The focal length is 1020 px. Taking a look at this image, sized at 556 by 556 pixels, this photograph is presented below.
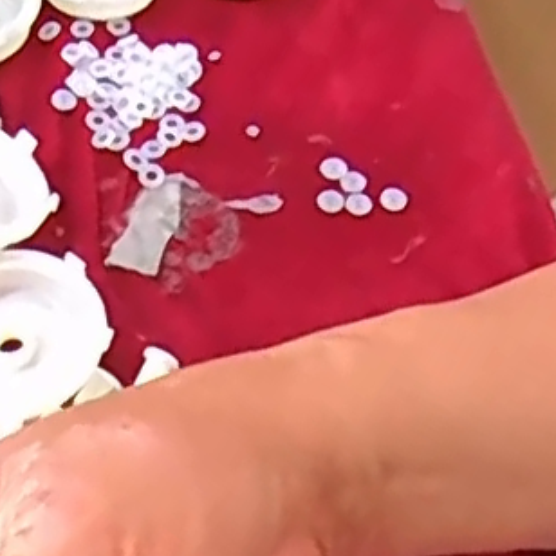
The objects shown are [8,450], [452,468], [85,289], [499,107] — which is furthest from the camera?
[499,107]

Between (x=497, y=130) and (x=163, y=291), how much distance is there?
14.7cm

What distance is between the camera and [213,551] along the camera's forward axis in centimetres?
19.0

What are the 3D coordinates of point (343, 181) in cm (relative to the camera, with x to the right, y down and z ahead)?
(2.4, -3.5, 37.1)

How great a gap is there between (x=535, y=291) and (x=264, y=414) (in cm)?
9.2

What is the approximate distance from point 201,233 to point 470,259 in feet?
0.303

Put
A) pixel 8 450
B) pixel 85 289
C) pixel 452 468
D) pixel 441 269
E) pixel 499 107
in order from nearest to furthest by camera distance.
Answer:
pixel 8 450 < pixel 452 468 < pixel 85 289 < pixel 441 269 < pixel 499 107

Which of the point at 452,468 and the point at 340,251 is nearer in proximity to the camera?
the point at 452,468

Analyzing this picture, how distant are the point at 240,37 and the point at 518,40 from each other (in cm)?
54.8

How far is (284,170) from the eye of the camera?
37.2 centimetres

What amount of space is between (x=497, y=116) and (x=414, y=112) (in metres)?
0.032

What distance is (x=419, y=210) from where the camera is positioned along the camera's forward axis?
368 millimetres

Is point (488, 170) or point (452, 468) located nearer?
point (452, 468)

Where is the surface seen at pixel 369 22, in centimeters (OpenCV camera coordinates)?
(3.8, -10.6, 42.1)

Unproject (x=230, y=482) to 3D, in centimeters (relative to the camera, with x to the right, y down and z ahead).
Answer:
(-0.9, 3.9, 19.5)

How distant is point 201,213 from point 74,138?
0.058 metres

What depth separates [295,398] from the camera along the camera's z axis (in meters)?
0.221

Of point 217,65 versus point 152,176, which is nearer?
point 152,176

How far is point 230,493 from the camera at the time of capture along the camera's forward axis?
0.194 m

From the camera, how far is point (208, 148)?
0.377m

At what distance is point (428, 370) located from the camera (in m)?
0.238

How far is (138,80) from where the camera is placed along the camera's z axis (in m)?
0.387

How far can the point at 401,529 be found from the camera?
0.794ft
